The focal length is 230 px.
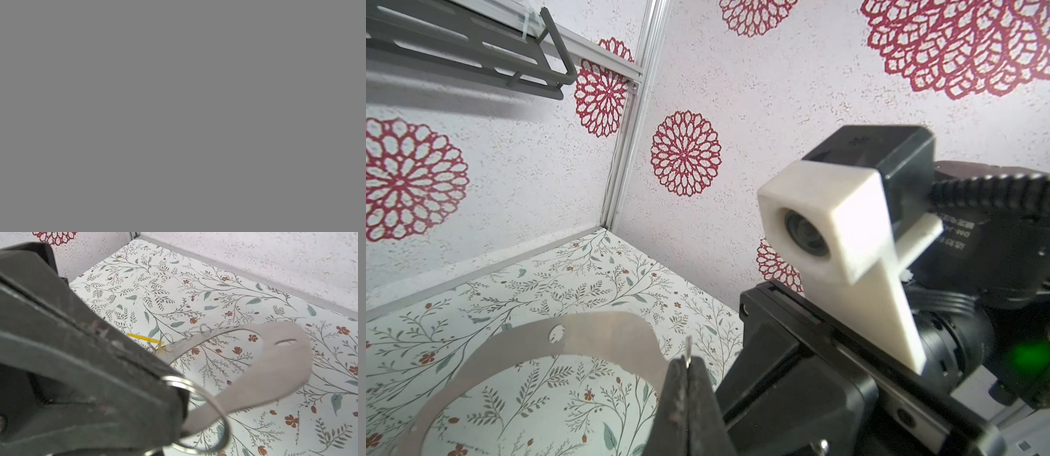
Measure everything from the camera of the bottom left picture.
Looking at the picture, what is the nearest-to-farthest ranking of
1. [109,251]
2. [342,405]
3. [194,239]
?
[342,405] < [194,239] < [109,251]

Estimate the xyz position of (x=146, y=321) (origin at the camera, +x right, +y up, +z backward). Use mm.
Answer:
(-77, 50, -509)

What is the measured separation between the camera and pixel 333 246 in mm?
453

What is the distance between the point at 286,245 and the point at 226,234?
0.14 m

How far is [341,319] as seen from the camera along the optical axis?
467 millimetres

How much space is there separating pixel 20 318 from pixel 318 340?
1.577 feet

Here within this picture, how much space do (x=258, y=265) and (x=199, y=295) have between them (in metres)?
0.16

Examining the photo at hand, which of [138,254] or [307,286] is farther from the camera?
[138,254]

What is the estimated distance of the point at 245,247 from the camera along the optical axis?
0.56 meters

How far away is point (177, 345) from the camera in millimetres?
460

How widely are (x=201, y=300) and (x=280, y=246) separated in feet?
0.64

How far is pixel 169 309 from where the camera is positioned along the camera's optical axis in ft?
1.72

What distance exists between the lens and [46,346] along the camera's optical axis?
53 millimetres

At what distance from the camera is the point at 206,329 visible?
47.9 centimetres

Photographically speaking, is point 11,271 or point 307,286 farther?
point 307,286

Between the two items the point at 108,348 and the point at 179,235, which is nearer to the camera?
the point at 108,348

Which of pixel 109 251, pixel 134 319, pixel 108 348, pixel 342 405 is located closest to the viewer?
pixel 108 348

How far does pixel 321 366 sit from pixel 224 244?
0.34m

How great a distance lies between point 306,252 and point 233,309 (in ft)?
0.57

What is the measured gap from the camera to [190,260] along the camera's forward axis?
2.062 feet

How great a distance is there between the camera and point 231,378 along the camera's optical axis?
0.42 meters

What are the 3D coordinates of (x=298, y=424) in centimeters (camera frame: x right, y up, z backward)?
(16.0, -10.1, -36.9)

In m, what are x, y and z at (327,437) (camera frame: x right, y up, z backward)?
(0.190, -0.110, -0.359)
